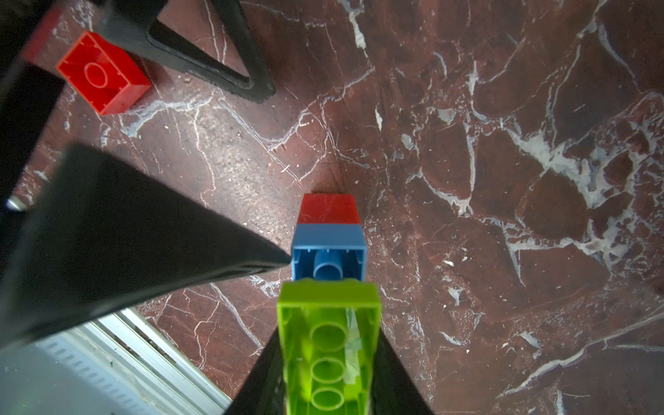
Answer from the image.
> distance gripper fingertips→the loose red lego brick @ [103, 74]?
About 19.4 centimetres
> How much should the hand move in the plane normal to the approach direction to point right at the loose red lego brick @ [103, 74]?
Left: 14.0 centimetres; up: 9.1 centimetres
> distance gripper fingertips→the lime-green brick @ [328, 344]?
About 1.9 centimetres
